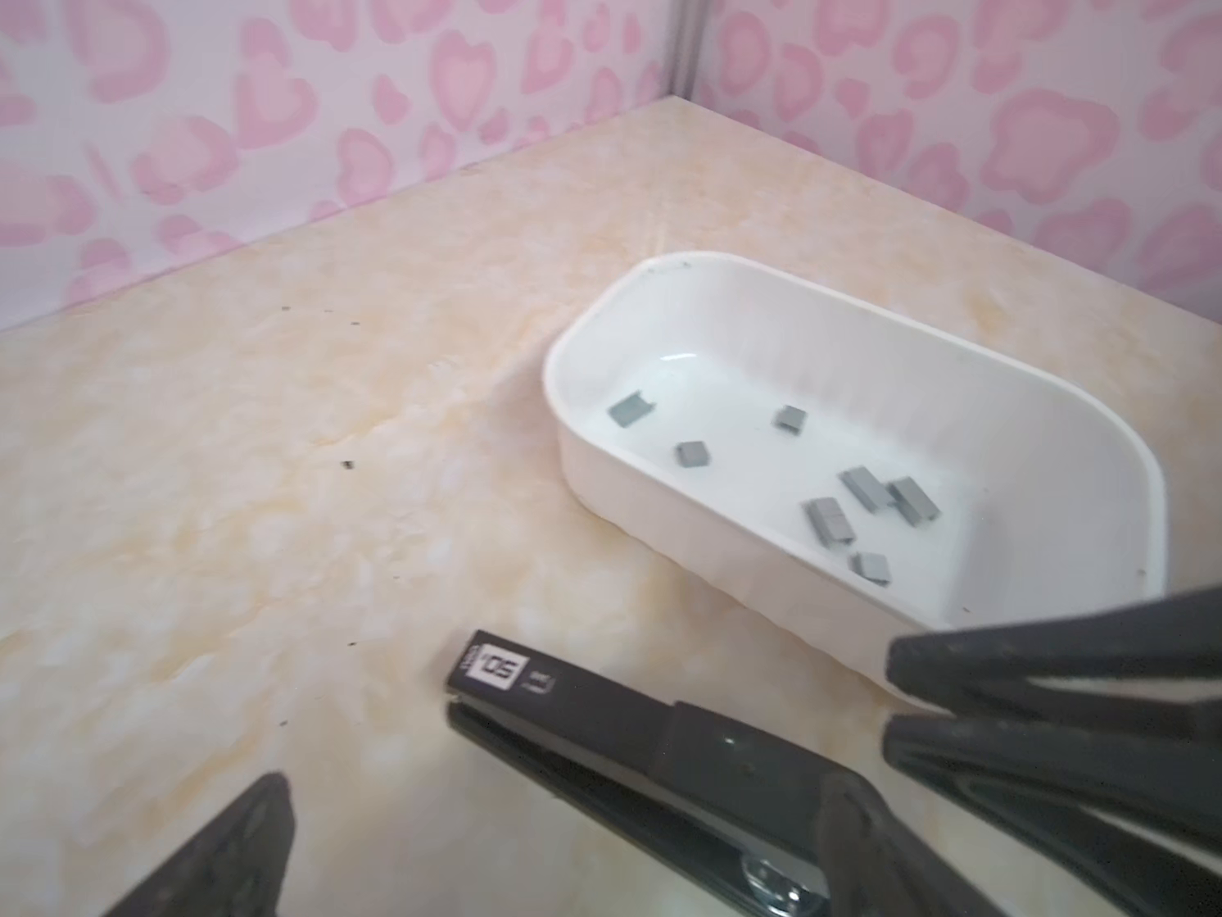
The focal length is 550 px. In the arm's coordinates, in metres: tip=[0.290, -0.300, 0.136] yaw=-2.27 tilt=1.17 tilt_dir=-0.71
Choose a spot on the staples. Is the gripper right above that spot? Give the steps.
Staples: pixel (829, 521)
Spot straight below the gripper: (538, 901)
Error right in the image: about 0.145 m
Error up in the image: about 0.143 m
Image right, in the arm's axes = (cos(yaw), sin(yaw)) = (cos(-2.27), sin(-2.27)) = (-0.644, -0.765)
Image up, in the arm's axes = (-sin(yaw), cos(yaw)) = (0.765, -0.644)
Move = error right * image right + error up * image up = 0.145 * (-0.644, -0.765) + 0.143 * (0.765, -0.644) = (0.016, -0.203) m
New position = tip + move = (0.290, -0.300) + (0.016, -0.203) = (0.306, -0.503) m
Distance to move = sqrt(0.016^2 + (-0.203)^2) = 0.204 m
Lined up (within 0.02 m)? 0.204 >= 0.02, so no
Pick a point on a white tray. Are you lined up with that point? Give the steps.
White tray: pixel (677, 537)
Spot straight below the gripper: (538, 901)
Error right in the image: about 0.061 m
Error up in the image: about 0.120 m
Image right, in the arm's axes = (cos(yaw), sin(yaw)) = (cos(-2.27), sin(-2.27)) = (-0.644, -0.765)
Image up, in the arm's axes = (-sin(yaw), cos(yaw)) = (0.765, -0.644)
Move = error right * image right + error up * image up = 0.061 * (-0.644, -0.765) + 0.120 * (0.765, -0.644) = (0.053, -0.124) m
New position = tip + move = (0.290, -0.300) + (0.053, -0.124) = (0.343, -0.424) m
Distance to move = sqrt(0.053^2 + (-0.124)^2) = 0.135 m
Lined up (within 0.02 m)? 0.135 >= 0.02, so no
